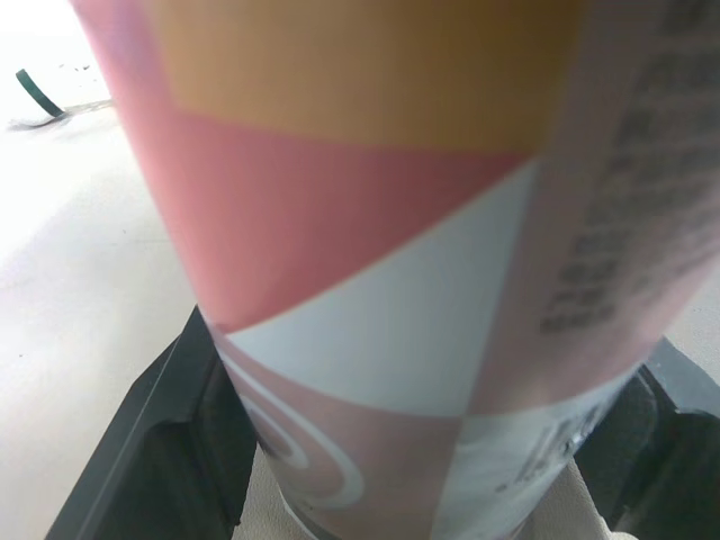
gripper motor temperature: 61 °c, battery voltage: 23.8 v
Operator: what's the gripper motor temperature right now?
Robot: the gripper motor is at 61 °c.
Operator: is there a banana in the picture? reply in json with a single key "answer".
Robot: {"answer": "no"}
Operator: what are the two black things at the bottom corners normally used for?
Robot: they're normally used for gripping and holding objects.
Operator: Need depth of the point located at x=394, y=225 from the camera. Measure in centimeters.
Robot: 4.0cm.
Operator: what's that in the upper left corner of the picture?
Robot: it's a small, thin dark green strip lying on the pale surface.
